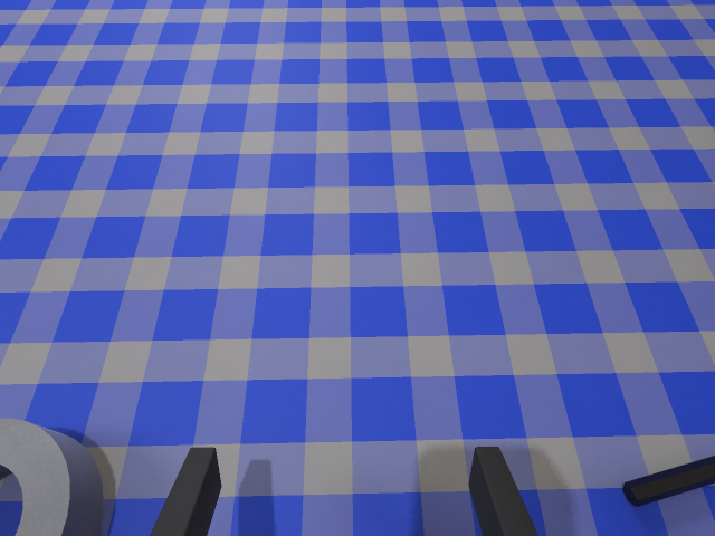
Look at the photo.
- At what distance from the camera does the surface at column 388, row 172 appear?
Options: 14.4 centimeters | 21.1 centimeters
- 21.1 centimeters
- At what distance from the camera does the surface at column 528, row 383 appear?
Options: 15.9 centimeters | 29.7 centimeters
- 15.9 centimeters
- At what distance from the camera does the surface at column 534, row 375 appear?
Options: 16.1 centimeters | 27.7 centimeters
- 16.1 centimeters
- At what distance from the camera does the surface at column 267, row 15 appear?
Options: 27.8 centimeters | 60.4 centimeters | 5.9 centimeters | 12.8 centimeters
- 27.8 centimeters
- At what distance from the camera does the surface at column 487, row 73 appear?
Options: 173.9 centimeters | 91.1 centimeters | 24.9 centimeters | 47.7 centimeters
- 24.9 centimeters
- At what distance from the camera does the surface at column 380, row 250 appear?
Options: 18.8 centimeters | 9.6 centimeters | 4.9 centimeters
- 18.8 centimeters
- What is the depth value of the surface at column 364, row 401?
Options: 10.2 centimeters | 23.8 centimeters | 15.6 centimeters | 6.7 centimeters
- 15.6 centimeters
